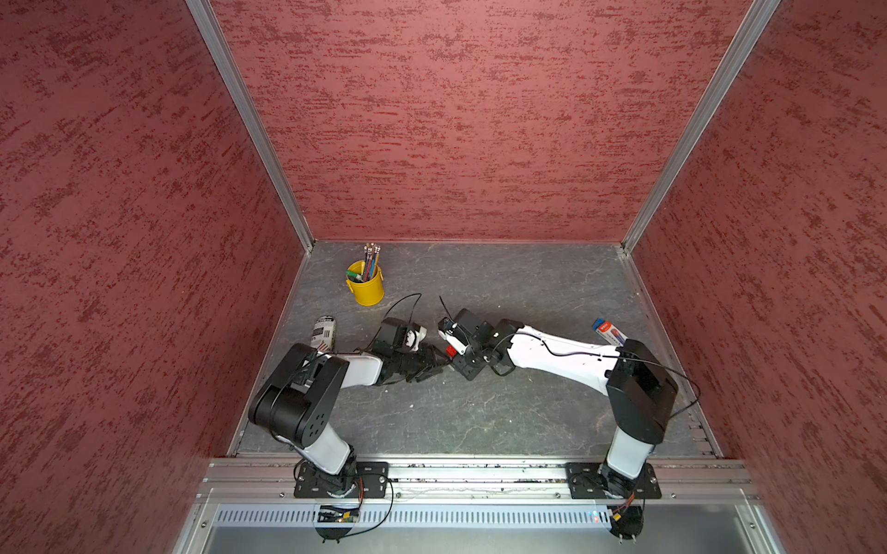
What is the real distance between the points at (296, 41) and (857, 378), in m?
1.274
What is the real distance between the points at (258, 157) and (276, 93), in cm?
19.4
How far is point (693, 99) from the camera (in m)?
0.877
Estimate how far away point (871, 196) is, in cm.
54.4
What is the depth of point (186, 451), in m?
0.704
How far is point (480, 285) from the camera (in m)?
1.116
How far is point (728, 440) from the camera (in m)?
0.818
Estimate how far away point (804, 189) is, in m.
0.647
